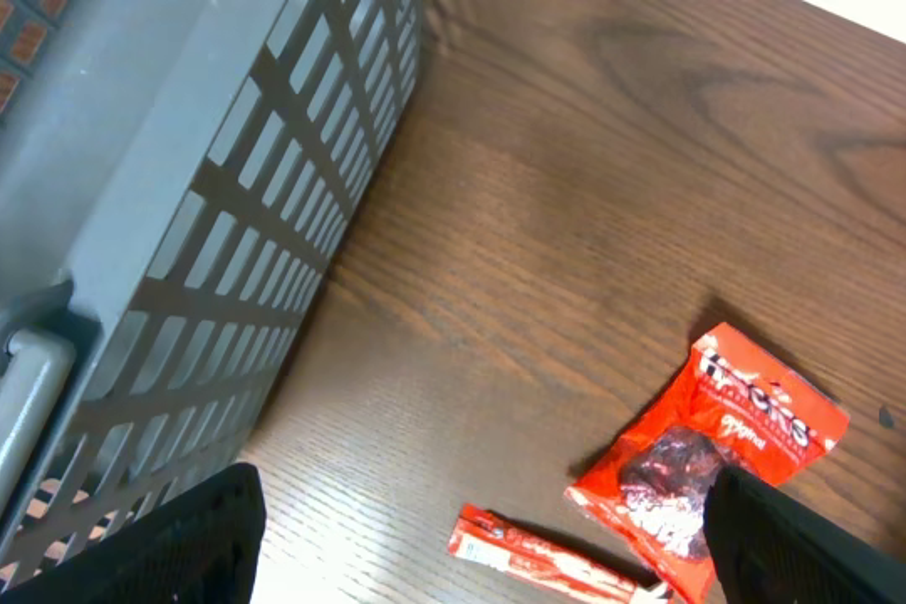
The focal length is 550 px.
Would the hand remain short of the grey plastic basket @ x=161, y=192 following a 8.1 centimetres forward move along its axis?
no
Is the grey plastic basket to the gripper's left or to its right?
With the gripper as reference, the grey plastic basket sits to the left.
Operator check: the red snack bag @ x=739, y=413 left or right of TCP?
From the hand's current position, the red snack bag @ x=739, y=413 is to the right.
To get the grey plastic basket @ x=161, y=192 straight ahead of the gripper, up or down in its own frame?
For pointing at the grey plastic basket @ x=161, y=192, the required vertical shift in the tool frame is up.
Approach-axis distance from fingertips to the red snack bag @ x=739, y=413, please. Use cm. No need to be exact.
Moving straight along its axis, the tool tip reaches the level of the red snack bag @ x=739, y=413 after 21 centimetres.
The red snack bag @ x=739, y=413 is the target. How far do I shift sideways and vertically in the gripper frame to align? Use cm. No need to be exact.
To line the gripper up with the red snack bag @ x=739, y=413 in its own frame, it should move 17 centimetres right and 14 centimetres down.
